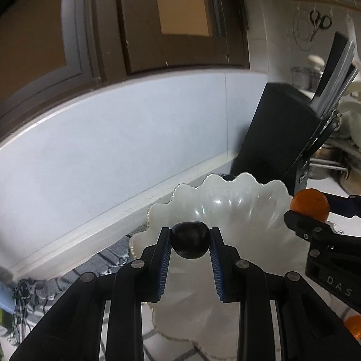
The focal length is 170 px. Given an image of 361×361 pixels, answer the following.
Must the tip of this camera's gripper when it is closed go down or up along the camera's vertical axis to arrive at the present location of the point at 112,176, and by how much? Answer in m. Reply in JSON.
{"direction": "up", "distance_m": 0.049}

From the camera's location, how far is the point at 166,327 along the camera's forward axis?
12.1cm

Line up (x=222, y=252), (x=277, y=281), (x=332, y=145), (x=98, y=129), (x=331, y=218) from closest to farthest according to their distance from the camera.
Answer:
(x=277, y=281) → (x=222, y=252) → (x=98, y=129) → (x=331, y=218) → (x=332, y=145)

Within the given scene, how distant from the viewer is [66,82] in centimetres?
25.0

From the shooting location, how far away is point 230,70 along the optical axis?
0.329 meters

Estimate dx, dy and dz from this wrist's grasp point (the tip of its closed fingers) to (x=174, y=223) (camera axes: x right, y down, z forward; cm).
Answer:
(-1.7, 2.7, 14.0)

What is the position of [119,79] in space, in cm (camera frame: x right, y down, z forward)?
(-11.0, -17.9, 25.2)

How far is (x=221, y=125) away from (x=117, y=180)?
239mm

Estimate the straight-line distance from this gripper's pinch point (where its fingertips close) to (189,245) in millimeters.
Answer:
21

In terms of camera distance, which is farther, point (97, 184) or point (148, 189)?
point (148, 189)

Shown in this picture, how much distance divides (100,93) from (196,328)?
0.318m

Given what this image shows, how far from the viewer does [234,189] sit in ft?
0.962

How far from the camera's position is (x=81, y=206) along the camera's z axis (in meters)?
0.247

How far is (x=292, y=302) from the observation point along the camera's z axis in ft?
0.145

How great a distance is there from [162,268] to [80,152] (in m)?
0.208

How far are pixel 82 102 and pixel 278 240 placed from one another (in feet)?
1.176

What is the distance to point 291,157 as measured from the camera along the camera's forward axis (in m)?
0.233

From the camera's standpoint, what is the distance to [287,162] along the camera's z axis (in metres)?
0.242

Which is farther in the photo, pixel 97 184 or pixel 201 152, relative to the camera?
pixel 201 152

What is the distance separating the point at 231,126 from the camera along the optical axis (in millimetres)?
369

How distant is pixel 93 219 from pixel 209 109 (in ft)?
0.975

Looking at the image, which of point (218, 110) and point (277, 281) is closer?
point (277, 281)

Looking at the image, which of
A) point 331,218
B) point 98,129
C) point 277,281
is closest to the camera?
point 277,281

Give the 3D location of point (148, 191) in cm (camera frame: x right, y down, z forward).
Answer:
(-6.0, 2.1, 31.4)

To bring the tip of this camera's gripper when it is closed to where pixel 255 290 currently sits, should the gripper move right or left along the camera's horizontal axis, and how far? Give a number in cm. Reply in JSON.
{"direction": "right", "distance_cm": 2.4}

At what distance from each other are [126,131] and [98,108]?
57 mm

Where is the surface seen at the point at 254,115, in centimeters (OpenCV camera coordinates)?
(12.8, -11.5, 26.5)
